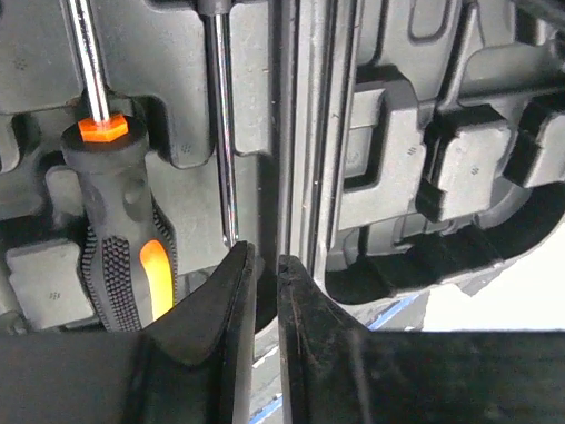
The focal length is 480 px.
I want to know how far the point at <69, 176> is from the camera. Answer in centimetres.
14.6 cm
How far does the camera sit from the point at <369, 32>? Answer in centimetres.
17.2 cm
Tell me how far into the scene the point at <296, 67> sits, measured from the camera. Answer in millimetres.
143 mm
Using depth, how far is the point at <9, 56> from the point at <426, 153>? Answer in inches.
6.1 in
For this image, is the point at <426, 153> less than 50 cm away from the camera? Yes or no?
yes
